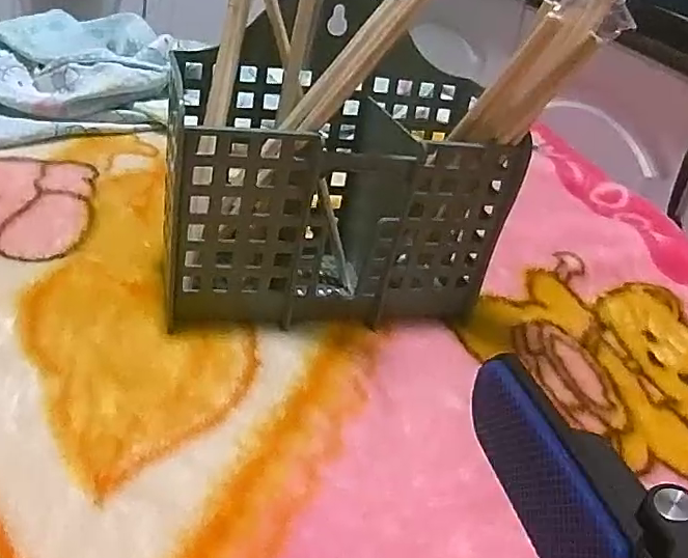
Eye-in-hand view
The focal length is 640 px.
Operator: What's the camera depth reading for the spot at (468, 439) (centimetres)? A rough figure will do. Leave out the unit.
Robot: 29
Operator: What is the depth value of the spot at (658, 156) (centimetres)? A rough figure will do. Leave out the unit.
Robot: 65
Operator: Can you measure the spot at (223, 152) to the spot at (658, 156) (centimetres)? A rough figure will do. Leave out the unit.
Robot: 57
